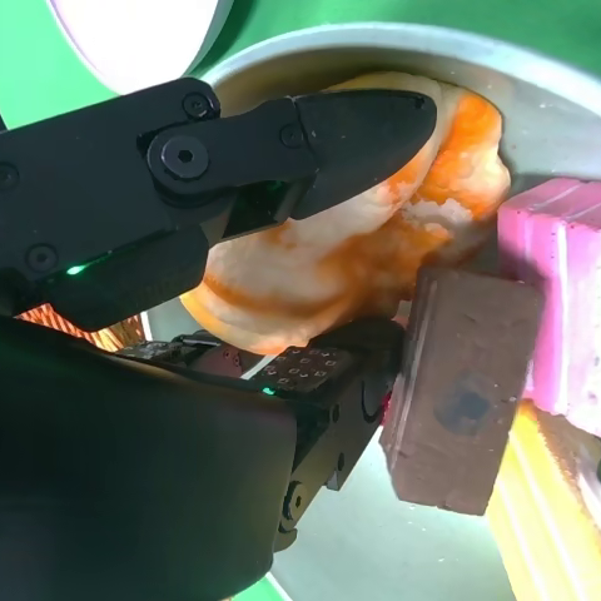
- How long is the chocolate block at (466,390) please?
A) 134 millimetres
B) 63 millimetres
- B
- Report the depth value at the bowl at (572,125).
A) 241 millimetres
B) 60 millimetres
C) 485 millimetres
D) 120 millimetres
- D
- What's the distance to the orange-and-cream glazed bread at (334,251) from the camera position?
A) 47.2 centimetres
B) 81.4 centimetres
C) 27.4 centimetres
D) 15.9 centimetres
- D
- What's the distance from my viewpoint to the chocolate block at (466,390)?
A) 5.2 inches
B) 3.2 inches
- A
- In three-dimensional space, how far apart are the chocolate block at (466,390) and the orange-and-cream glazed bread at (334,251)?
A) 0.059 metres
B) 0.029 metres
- A
